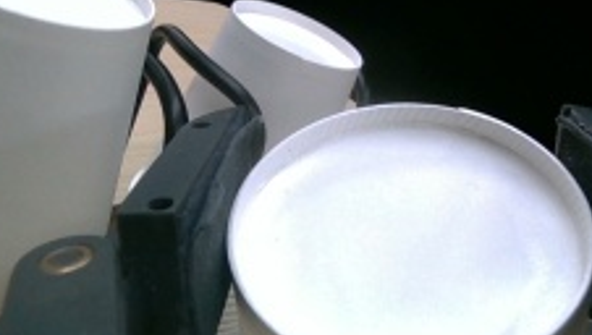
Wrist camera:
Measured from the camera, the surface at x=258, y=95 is 0.198 metres away.
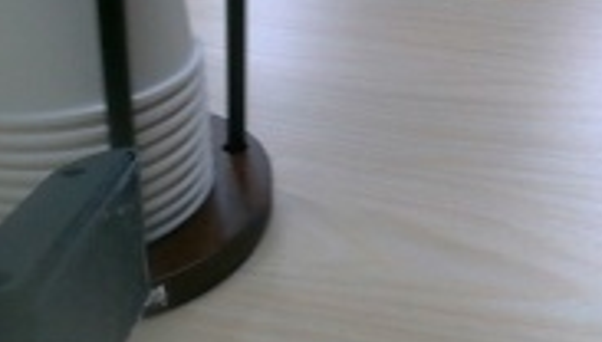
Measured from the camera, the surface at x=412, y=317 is 0.189 metres away.
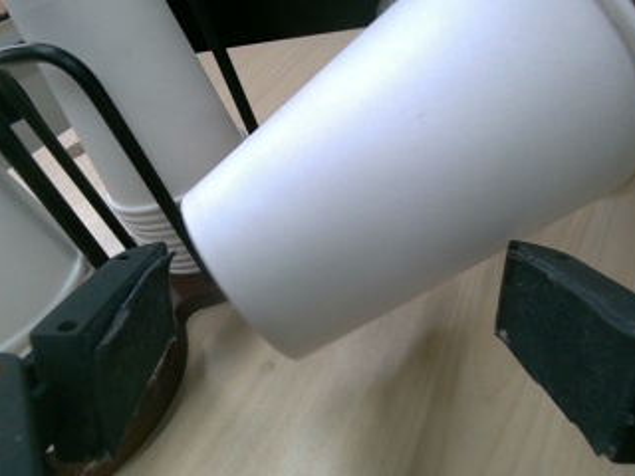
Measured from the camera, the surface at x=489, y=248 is 0.096 metres away.
